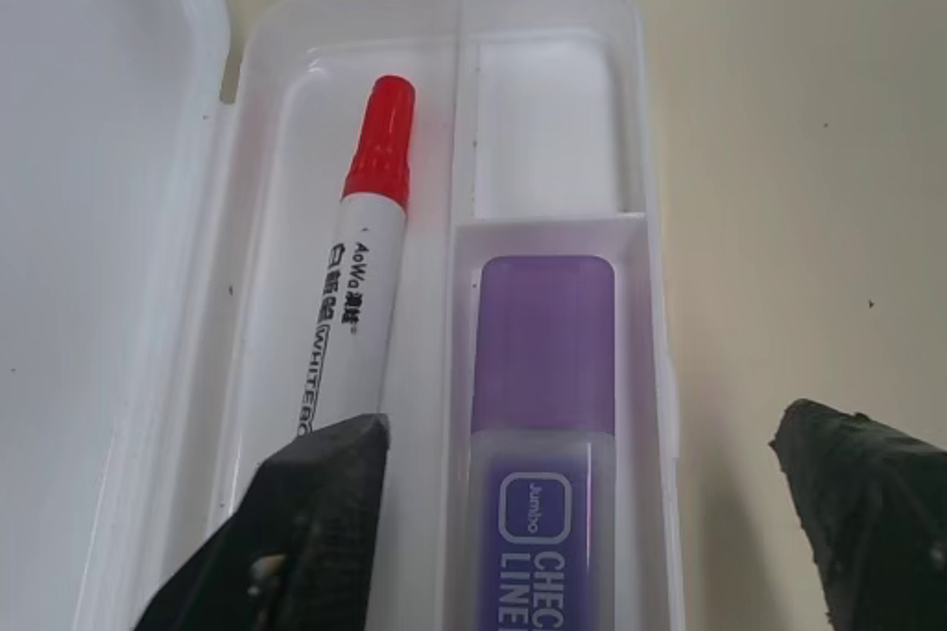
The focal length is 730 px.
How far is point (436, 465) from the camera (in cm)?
14.2
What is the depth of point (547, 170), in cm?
16.5
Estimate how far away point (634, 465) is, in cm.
13.9
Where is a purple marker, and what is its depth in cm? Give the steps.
Position in the image: (541, 419)
Endpoints: (479, 534), (611, 534)
Span in the image = 611 − 479 = 132 px
Physical span ≈ 2.2 cm
Depth = focal length × physical span / span in the image = 730 × 2.2 / 132 = 12.2 cm
